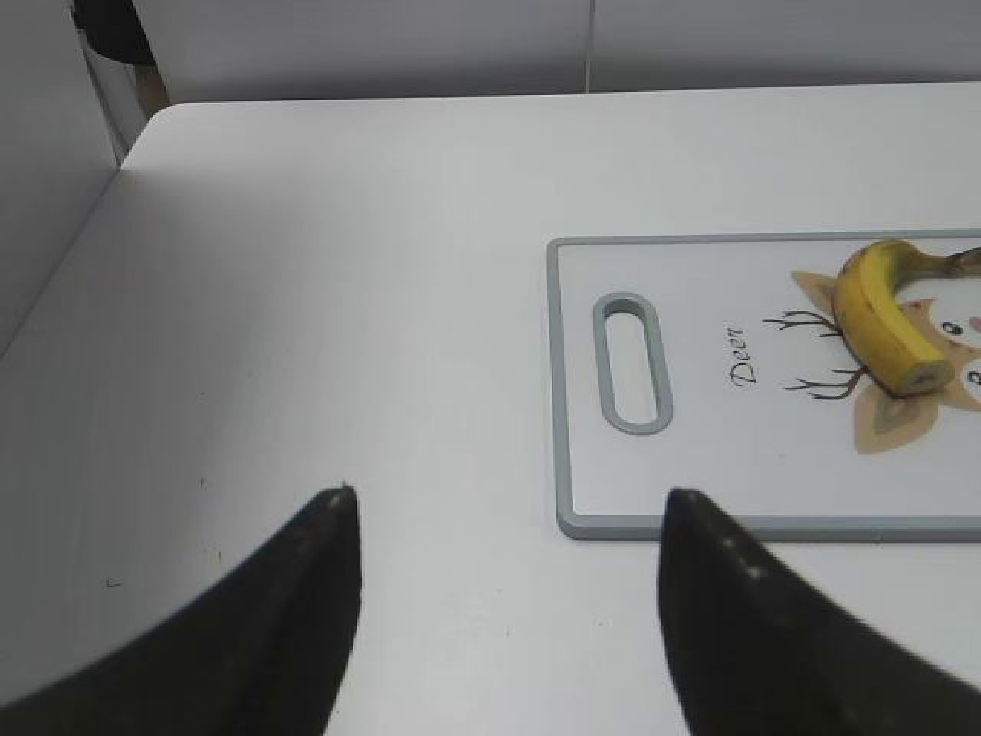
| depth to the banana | 16.5 inches |
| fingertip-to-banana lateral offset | right by 8.3 inches |
